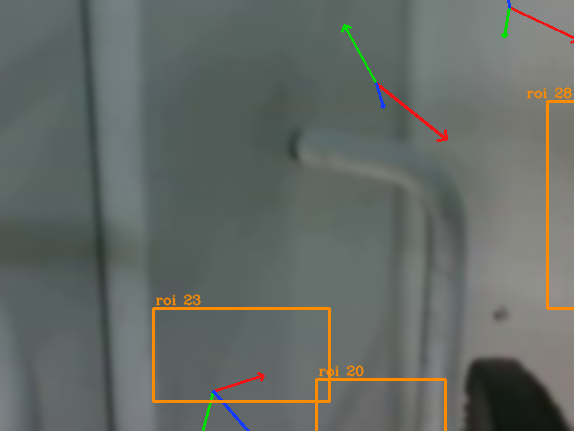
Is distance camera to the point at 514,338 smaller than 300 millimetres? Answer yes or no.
Yes.
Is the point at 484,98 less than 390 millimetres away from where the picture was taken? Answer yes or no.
Yes.
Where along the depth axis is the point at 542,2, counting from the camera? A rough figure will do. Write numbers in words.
One hundred seventy-one millimetres.
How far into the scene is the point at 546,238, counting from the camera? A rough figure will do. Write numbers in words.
One hundred eighty-four millimetres.
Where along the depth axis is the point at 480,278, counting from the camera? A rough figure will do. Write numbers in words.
One hundred ninety-four millimetres.
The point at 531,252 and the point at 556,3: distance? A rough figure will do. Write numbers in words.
Fifty-two millimetres.
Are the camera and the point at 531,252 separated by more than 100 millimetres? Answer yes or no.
Yes.
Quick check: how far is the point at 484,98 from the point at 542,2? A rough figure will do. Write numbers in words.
Twenty-three millimetres.
